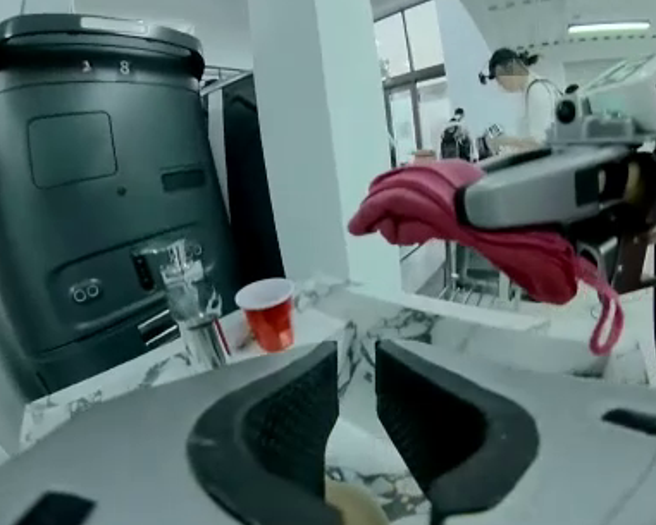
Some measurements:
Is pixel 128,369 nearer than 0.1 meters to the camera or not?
no
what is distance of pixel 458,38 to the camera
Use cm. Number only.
340.1
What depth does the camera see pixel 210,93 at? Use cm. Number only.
78.6
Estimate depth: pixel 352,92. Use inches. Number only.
17.7
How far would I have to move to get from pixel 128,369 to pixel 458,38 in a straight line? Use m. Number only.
5.951
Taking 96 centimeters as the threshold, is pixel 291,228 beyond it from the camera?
no
